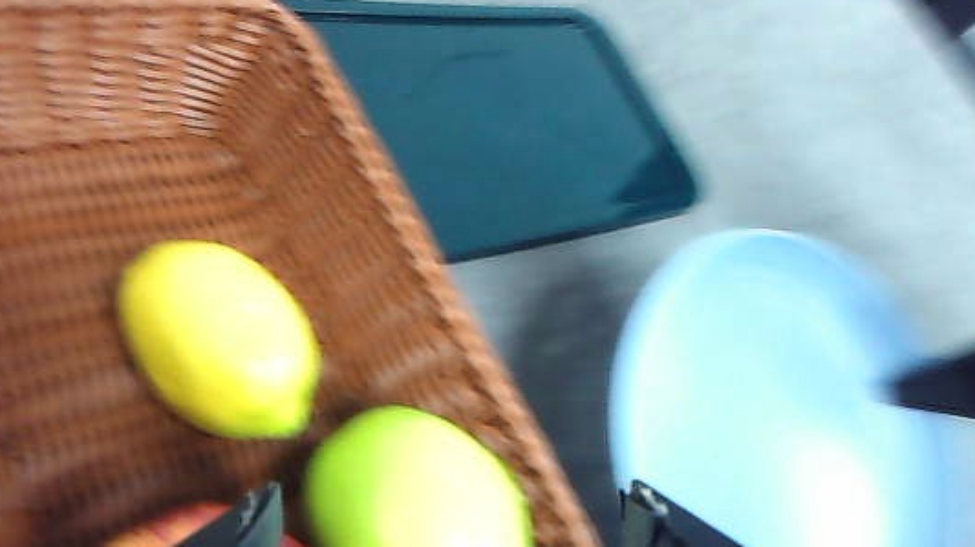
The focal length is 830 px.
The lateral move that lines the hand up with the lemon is 7.9 cm left.
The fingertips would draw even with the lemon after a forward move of 14.6 cm.
